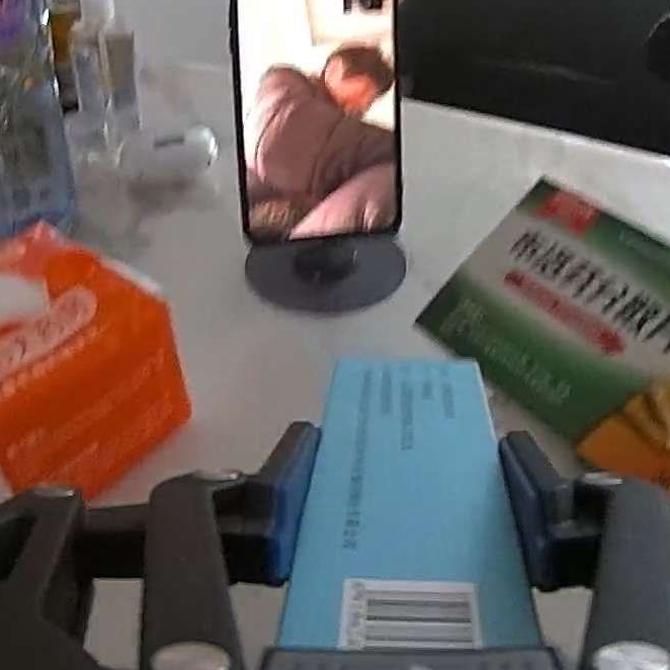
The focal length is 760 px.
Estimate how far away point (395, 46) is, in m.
0.324
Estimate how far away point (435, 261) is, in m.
0.406
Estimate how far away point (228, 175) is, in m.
0.473
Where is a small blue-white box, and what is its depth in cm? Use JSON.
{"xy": [409, 549], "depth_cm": 10.4}
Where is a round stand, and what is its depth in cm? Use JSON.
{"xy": [347, 274], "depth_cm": 38.9}
